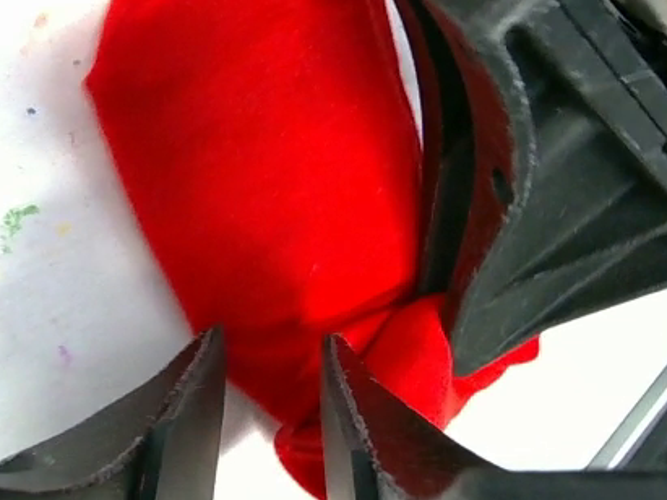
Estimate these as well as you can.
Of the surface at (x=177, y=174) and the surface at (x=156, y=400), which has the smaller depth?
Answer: The surface at (x=156, y=400).
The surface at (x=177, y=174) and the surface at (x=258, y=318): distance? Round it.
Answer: 4cm.
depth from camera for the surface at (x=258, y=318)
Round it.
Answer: 15cm.
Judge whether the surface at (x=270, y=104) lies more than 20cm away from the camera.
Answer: No.
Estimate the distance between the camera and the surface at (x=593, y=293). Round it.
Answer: 17cm.
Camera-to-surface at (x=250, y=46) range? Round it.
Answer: 14cm.
